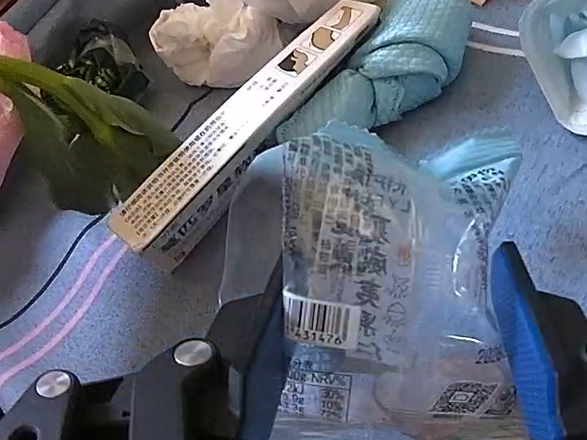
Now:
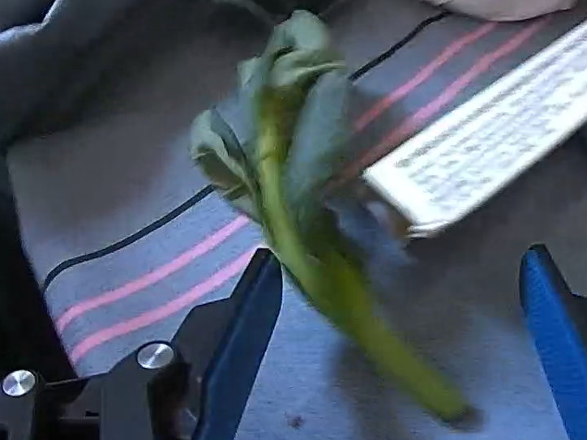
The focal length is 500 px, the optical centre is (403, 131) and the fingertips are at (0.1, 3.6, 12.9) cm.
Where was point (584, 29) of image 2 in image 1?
[251, 82]
